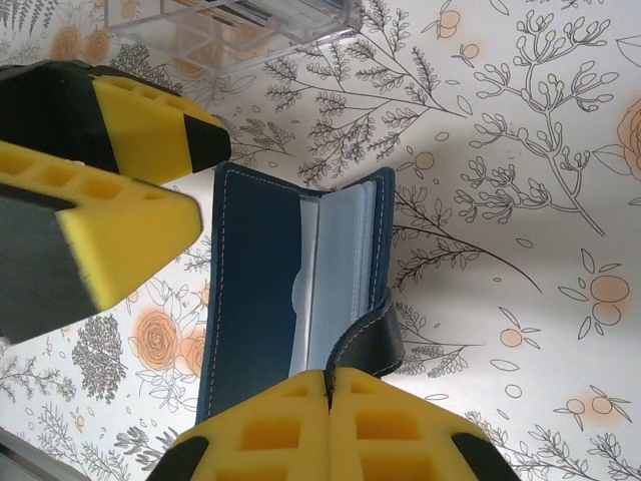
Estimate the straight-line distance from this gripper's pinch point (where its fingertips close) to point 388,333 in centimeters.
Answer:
4.6

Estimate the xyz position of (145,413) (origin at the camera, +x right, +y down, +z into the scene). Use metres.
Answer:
(-0.119, 0.116, 0.259)

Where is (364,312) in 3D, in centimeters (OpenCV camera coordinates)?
(1.4, 2.5, 13.9)

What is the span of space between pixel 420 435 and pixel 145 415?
0.25 meters

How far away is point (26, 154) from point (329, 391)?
0.11 meters

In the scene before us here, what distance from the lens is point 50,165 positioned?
0.363 ft

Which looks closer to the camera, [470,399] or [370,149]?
[470,399]

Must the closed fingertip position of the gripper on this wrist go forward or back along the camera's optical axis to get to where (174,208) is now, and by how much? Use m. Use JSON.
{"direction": "forward", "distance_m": 0.027}

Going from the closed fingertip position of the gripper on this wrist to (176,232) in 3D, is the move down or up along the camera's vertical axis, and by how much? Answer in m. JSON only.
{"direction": "up", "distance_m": 0.038}

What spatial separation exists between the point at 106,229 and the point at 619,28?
206 mm

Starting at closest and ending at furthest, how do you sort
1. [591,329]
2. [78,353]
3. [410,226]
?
[591,329]
[410,226]
[78,353]

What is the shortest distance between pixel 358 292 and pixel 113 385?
222 millimetres

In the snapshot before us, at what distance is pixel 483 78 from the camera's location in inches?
7.09

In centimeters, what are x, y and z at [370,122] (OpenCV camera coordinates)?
(2.4, -6.1, 20.3)

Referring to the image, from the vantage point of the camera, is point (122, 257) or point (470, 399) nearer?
point (122, 257)

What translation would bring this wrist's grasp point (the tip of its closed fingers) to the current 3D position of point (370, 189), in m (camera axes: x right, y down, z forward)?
(0.016, -0.054, 0.048)

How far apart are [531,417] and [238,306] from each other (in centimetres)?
13.1

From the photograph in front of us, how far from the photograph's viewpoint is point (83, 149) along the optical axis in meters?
0.18

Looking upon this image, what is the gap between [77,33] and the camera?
1.031 ft

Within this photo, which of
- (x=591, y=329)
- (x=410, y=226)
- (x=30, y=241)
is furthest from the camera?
(x=410, y=226)

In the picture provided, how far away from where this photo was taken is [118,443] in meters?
0.27

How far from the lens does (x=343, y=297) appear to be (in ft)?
0.50

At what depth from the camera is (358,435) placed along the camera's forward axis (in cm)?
6.6

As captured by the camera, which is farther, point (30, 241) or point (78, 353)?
point (78, 353)

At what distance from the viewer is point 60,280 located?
108mm

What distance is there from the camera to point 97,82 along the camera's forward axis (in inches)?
6.59

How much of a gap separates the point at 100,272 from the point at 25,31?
0.37 meters
